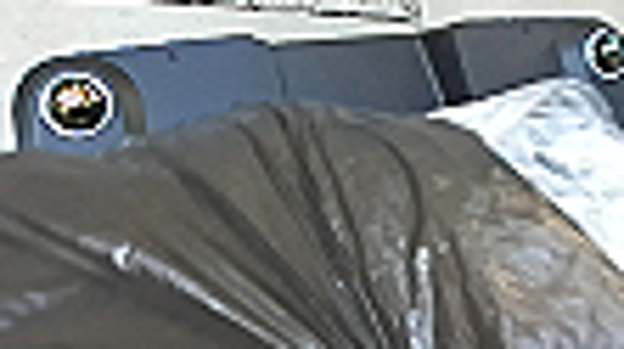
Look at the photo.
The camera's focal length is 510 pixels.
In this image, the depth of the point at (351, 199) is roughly 141 millimeters.
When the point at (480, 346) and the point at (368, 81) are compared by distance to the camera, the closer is the point at (480, 346).
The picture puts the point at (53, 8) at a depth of 709 millimeters.
